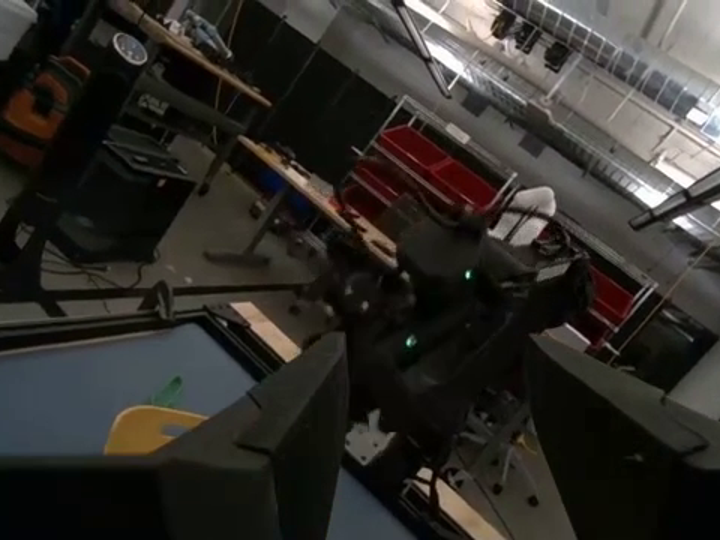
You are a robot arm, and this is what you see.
I need to know which of the point at x=3, y=171 and the point at x=470, y=89 is farther from the camera.
Answer:
The point at x=470, y=89
I need to know which of the point at x=371, y=107 and the point at x=624, y=53 is farther from the camera.
Answer:
The point at x=371, y=107
I need to know which of the point at x=516, y=234 and the point at x=125, y=353 is farther from the camera.
Answer:
The point at x=516, y=234
